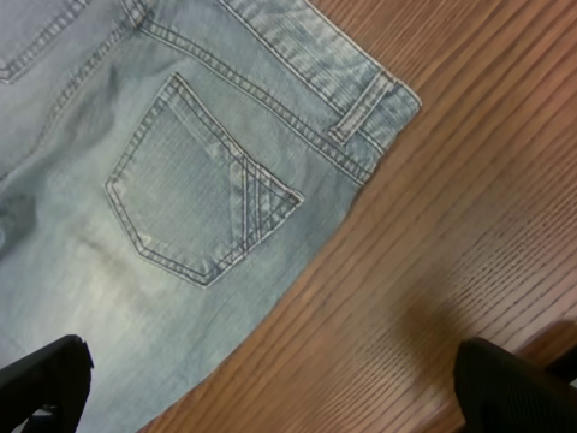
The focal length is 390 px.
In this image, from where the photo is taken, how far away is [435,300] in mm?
286

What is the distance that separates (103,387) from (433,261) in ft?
1.01

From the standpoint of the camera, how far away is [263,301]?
308 mm

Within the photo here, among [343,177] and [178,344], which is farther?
[178,344]

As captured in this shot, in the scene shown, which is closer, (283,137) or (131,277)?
(283,137)

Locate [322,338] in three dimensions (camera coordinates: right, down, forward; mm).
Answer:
(26, 95, 306)

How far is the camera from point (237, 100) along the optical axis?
0.28 m

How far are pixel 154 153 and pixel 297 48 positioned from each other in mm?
133

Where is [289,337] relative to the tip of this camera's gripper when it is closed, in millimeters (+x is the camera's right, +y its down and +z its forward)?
(5, 61, 215)

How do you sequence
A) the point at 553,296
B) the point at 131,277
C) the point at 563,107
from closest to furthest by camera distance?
the point at 563,107, the point at 553,296, the point at 131,277

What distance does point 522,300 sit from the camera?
27.6 centimetres

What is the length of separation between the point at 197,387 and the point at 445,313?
212mm

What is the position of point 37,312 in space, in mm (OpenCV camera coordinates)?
(-231, 88, 347)

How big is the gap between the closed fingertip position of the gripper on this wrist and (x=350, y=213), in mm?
199

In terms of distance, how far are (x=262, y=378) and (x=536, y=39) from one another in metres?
0.31

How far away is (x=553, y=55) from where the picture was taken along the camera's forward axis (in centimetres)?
24.7

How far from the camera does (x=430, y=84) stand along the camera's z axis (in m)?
0.26

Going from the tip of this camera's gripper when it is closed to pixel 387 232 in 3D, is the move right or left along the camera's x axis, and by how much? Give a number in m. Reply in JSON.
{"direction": "right", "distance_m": 0.075}

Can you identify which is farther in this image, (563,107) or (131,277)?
(131,277)

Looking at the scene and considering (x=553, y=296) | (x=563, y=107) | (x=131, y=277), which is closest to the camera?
(x=563, y=107)

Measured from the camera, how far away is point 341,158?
10.98 inches

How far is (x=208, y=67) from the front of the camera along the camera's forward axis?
0.28 meters

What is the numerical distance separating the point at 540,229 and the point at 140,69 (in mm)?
307

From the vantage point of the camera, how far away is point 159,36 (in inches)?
11.20

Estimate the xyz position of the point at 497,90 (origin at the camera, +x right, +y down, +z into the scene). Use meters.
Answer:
(0.134, -0.081, 0.255)

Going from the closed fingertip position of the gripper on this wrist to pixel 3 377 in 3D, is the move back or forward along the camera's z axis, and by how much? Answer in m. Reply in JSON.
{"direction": "back", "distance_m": 0.026}

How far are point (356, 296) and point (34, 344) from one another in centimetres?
30.2
